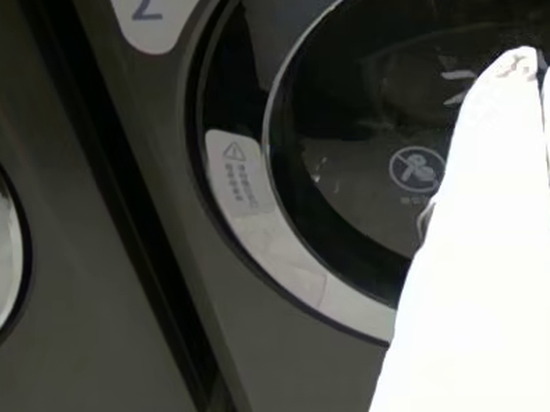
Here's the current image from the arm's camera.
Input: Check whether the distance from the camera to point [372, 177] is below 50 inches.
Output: Yes
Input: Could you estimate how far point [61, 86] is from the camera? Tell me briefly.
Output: About 34.2 inches from the camera.
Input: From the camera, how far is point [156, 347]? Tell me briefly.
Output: Point [156, 347] sits about 43.7 inches away.
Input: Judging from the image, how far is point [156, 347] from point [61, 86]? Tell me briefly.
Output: They're about 14.4 inches apart.
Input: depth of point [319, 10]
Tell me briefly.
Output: 28.8 inches from the camera.
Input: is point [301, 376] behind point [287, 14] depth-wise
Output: Yes
